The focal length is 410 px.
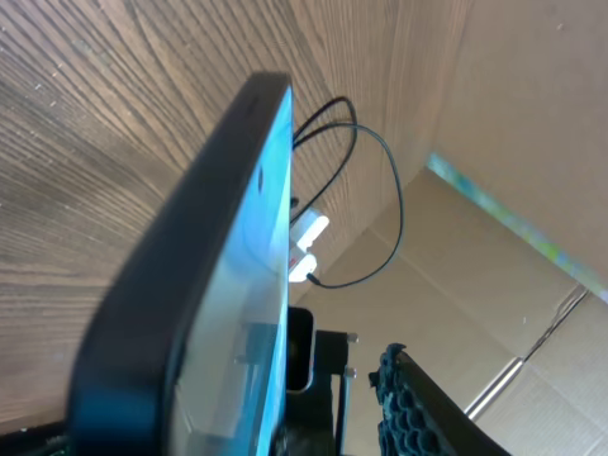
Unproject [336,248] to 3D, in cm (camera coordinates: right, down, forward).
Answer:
(7.2, 4.8, 93.9)

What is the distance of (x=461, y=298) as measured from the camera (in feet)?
3.162

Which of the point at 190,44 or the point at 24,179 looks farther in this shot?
the point at 190,44

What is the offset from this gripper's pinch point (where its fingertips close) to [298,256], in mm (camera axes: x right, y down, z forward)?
(-4, 8, 509)

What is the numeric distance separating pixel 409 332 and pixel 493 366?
0.189 m

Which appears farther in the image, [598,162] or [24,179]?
[598,162]

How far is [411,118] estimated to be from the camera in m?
0.689

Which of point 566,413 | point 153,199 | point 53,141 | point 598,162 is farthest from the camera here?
point 566,413

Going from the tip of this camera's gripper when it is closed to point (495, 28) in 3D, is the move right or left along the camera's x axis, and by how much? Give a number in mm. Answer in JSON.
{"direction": "right", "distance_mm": 263}

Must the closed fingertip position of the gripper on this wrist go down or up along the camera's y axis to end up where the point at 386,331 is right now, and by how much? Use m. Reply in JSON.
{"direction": "down", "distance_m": 0.207}

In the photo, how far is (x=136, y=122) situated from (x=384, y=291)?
2.678ft

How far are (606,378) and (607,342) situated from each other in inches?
2.89

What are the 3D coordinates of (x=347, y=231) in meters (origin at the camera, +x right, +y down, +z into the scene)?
(0.093, 0.007, 0.898)

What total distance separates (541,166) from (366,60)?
46.6 centimetres

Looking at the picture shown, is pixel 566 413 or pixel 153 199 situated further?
pixel 566 413

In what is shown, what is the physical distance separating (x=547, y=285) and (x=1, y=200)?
103.0 centimetres

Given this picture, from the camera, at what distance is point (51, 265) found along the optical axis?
0.972 feet

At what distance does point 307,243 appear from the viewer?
648 millimetres

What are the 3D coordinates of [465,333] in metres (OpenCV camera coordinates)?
(0.364, 0.239, 0.942)

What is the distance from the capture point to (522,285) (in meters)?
0.954

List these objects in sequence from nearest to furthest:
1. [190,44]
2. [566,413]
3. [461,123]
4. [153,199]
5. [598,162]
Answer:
[190,44] < [153,199] < [598,162] < [461,123] < [566,413]

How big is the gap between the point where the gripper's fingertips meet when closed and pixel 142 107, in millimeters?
224

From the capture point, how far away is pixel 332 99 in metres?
0.443

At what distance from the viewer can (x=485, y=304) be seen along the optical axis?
953 mm

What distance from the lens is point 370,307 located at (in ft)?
3.231

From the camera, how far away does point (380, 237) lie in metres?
1.028

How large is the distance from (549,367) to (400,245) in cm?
40.8
